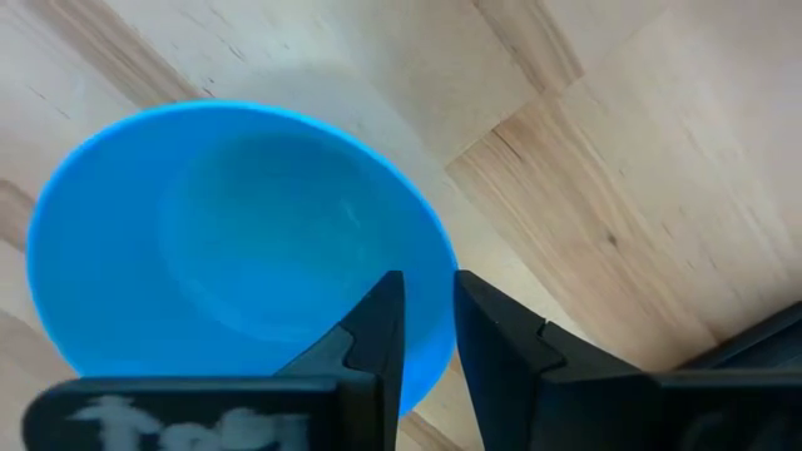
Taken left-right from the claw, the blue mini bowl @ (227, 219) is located 0.071m left.
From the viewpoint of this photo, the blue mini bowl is 0.143m away.
